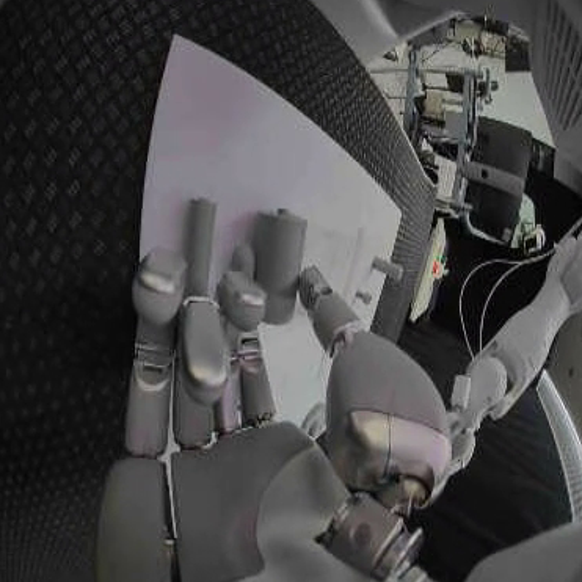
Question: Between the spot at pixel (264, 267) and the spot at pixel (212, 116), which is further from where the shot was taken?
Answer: The spot at pixel (264, 267) sits farther back.

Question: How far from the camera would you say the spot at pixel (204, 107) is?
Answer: The spot at pixel (204, 107) sits about 9.1 centimeters away.

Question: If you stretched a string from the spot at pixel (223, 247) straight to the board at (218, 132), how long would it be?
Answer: It's about 5.6 centimeters.

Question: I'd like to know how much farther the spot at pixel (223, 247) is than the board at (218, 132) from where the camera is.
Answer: It's 2.6 centimeters deeper.

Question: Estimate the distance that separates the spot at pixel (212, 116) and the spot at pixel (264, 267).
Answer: I get 8.3 centimeters.

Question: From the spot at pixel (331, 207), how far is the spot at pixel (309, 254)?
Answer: My estimate is 4.4 centimeters.

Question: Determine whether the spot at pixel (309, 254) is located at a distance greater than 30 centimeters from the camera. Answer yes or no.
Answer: no

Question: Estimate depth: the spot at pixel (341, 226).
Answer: Looks like 21.1 centimeters.

